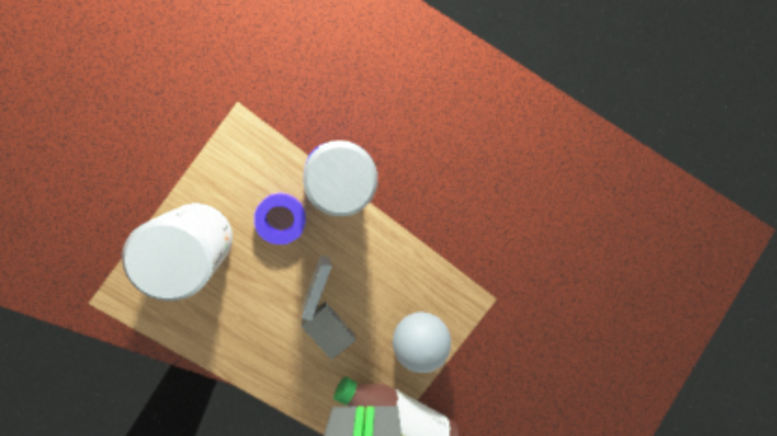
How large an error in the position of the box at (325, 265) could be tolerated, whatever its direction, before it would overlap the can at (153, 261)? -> 9.8 cm
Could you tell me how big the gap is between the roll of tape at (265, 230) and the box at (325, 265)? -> 3.6 cm
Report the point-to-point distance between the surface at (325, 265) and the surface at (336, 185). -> 12.4 cm
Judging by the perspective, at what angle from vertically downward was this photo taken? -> 14 degrees
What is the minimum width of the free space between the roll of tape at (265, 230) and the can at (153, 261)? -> 2.8 cm
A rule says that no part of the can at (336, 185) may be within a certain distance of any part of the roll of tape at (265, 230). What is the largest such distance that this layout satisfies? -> 1.9 cm
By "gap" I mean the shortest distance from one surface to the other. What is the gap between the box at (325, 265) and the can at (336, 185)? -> 6.5 cm
